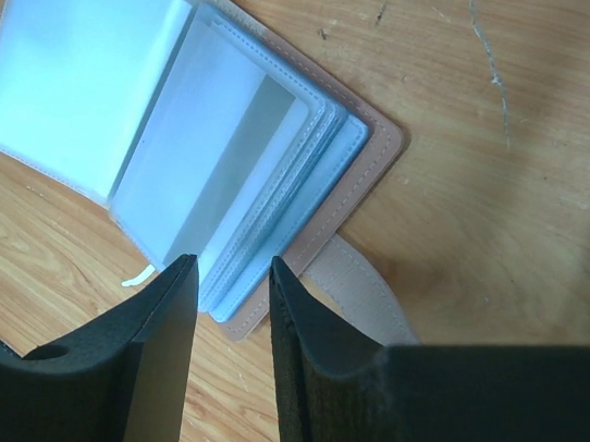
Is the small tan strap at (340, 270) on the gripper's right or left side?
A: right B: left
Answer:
A: right
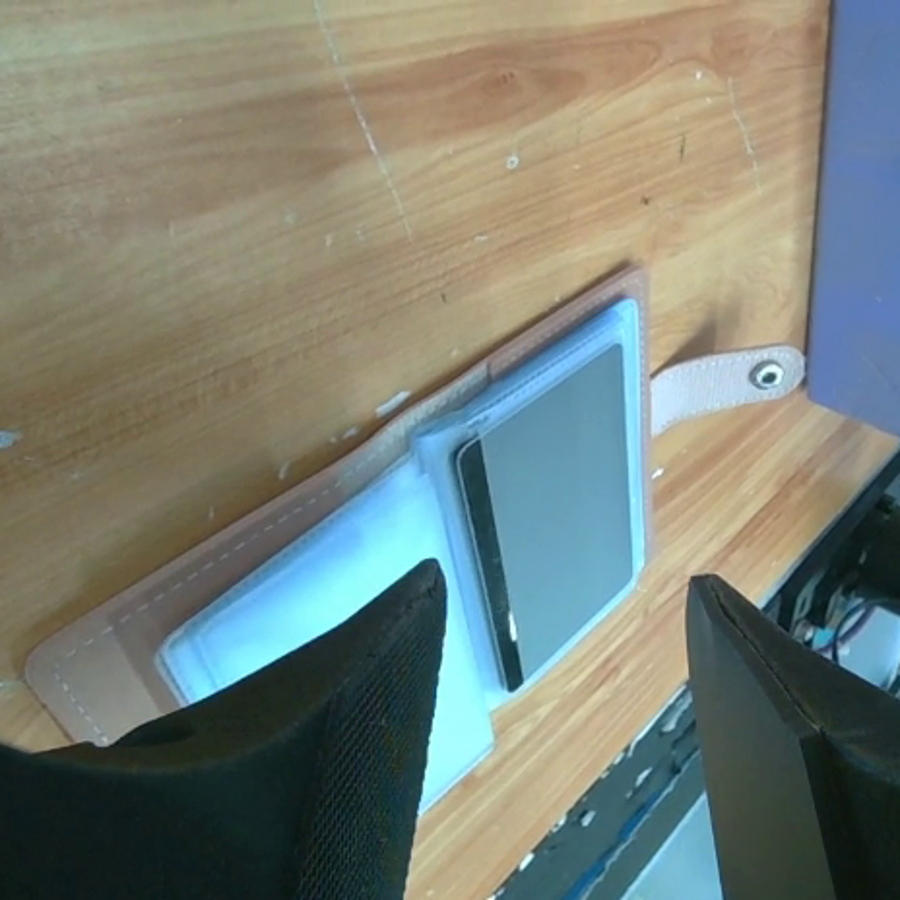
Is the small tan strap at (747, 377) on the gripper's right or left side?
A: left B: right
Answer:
B: right
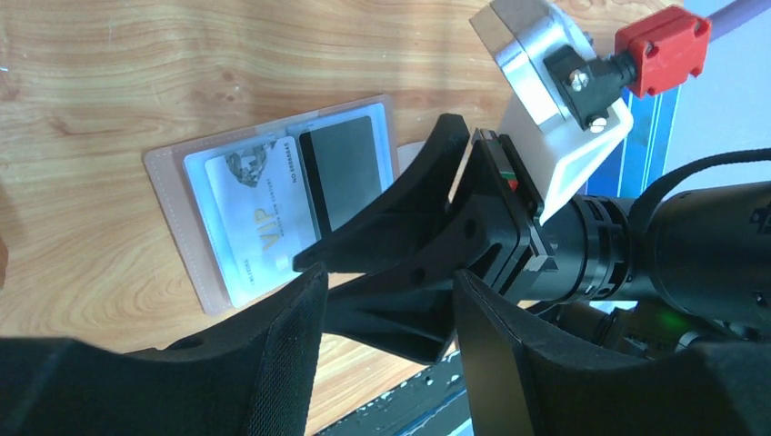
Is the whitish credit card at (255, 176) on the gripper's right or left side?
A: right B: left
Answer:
B: left
